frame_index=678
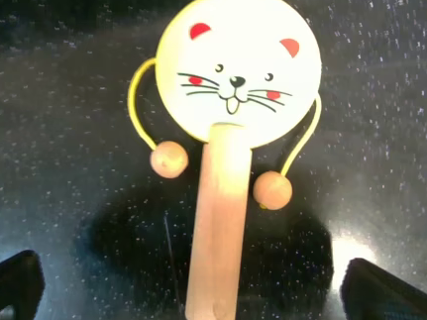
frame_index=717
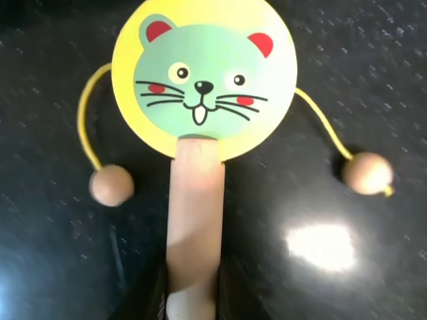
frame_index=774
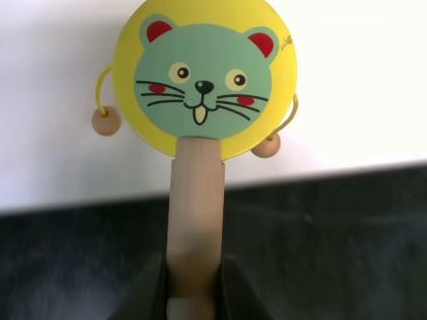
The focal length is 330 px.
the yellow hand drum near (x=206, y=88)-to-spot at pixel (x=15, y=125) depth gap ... 54 millimeters
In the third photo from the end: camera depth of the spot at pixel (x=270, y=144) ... 111 millimeters
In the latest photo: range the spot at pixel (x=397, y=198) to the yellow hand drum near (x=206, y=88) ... 265 millimeters
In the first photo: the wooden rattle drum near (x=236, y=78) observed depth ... 100 millimeters
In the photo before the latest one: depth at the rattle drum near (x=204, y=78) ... 86 millimeters
